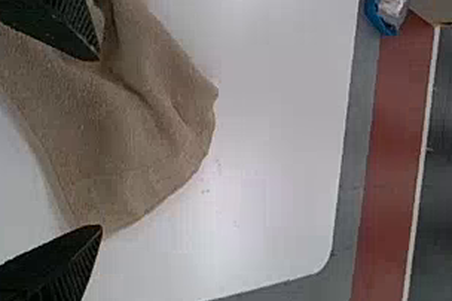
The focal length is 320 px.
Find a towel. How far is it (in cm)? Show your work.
Location: (113, 115)
Edges: (24, 133), (178, 45)
Span in pixels = sqrt((178 - 24)**2 + (133 - 45)**2) = 177 px
Physical span ~ 15.3 cm
Distance = focal length * physical span / span in pixels = 320 * 15.3 / 177 = 27.7 cm
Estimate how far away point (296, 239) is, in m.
0.486
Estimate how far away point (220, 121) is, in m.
0.385
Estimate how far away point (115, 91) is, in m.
0.281
